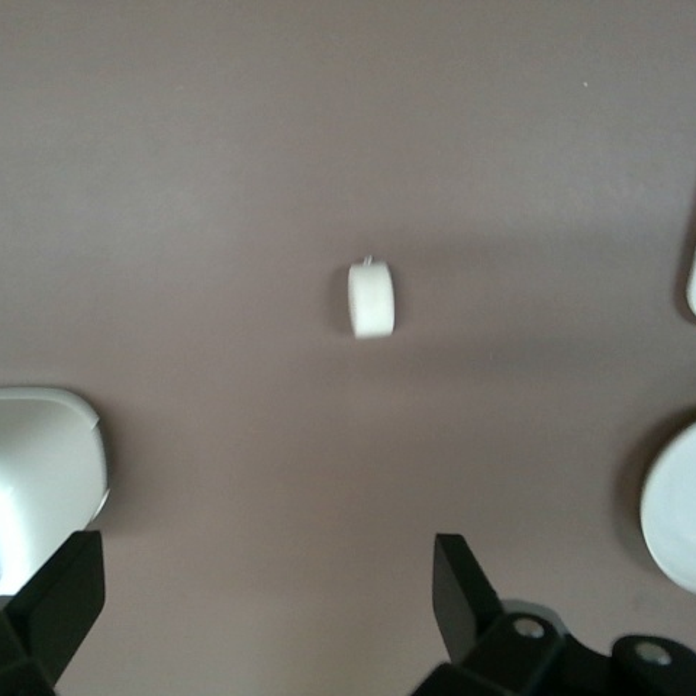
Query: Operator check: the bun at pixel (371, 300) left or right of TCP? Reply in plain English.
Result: Aligning the TCP with the bun at pixel (371, 300) requires a shift to the right.
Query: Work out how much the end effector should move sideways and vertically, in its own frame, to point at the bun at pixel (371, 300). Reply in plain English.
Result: To line the gripper up with the bun at pixel (371, 300) in its own frame, it should move 0.068 meters to the right and 0.080 meters up.
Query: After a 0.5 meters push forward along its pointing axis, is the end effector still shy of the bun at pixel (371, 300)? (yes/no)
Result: No.
